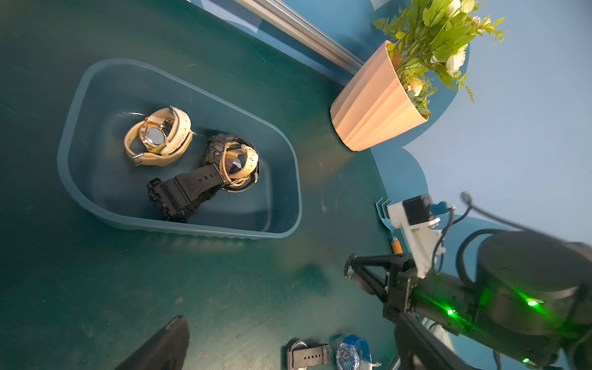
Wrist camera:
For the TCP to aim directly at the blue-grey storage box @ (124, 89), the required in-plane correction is 177 mm to the left and 84 mm up.
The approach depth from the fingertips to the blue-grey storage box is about 180 mm.
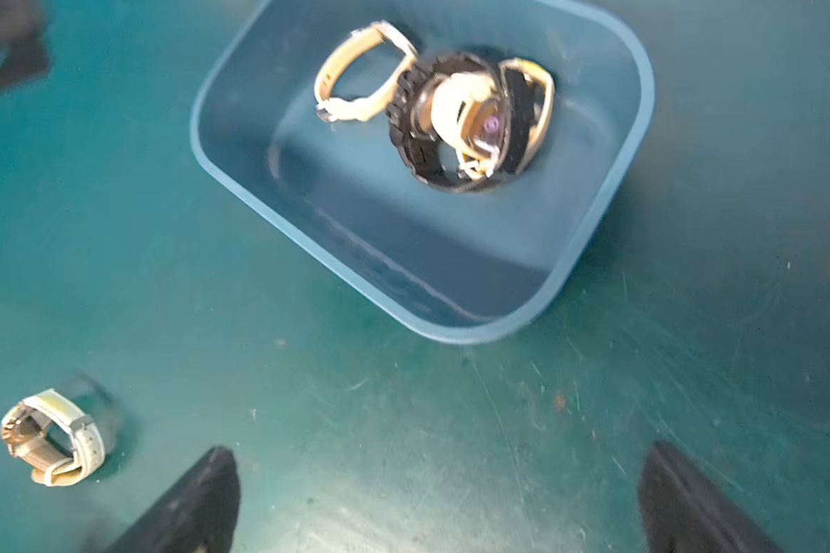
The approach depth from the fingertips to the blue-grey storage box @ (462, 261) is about 174 mm.
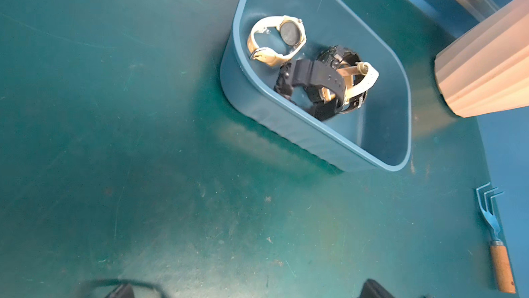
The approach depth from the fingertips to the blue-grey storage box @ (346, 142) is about 136 mm.
